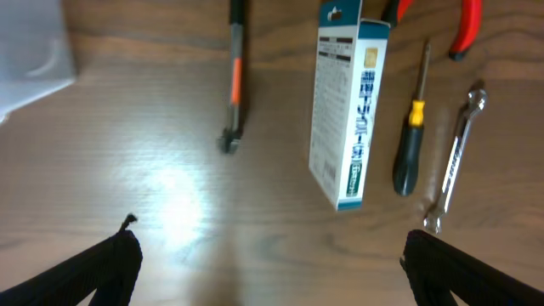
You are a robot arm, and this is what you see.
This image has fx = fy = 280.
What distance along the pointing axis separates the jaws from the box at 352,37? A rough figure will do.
I'd say 11 cm.
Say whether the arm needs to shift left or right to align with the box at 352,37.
Pretty sure it's right.
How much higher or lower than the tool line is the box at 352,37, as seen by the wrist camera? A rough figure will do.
Estimate: 6 cm up.
